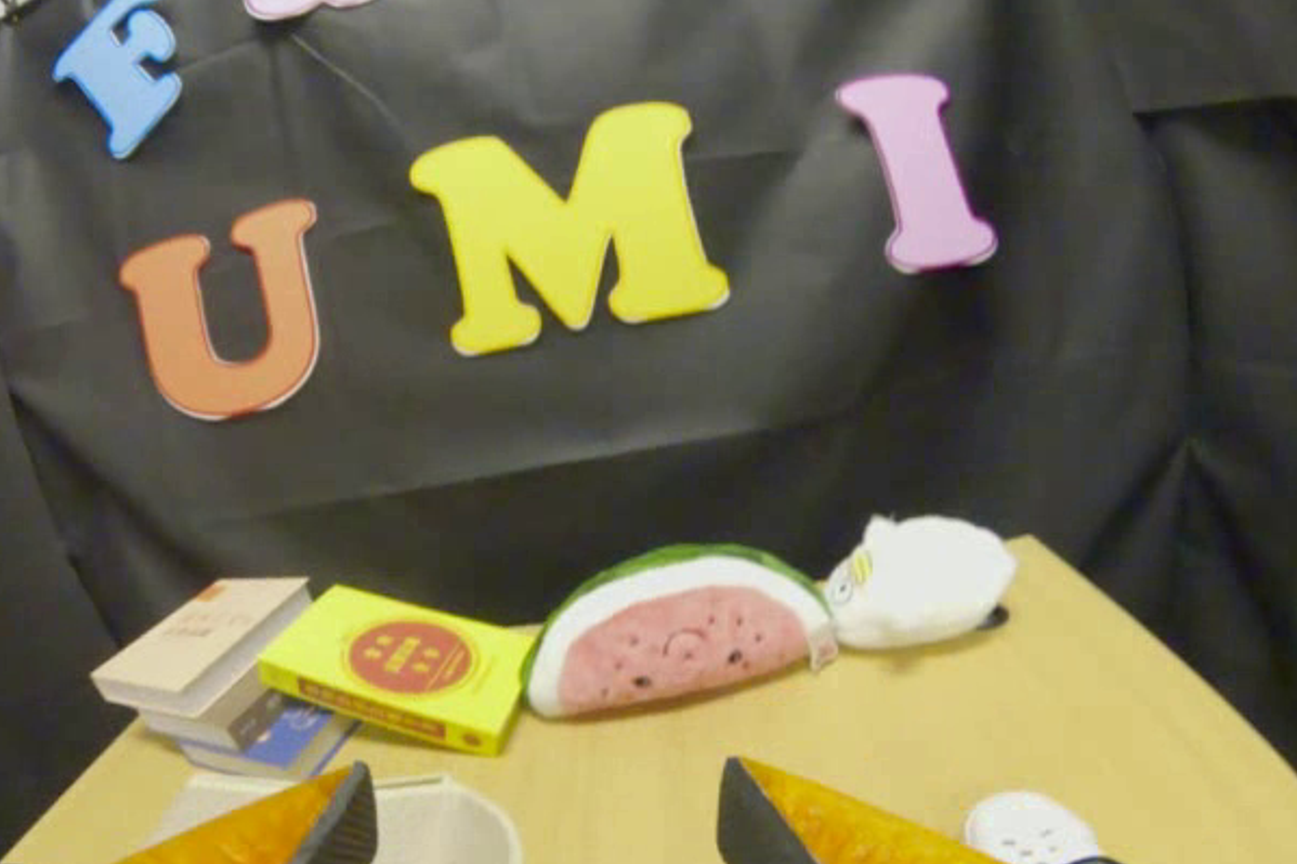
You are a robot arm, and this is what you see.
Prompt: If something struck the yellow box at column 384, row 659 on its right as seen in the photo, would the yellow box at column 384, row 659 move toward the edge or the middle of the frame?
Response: The edge.

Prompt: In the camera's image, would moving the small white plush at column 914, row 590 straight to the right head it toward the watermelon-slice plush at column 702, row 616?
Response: No.

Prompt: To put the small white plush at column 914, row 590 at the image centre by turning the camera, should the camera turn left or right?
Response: Right.

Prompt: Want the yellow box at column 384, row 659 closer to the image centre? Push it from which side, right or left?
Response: Left.

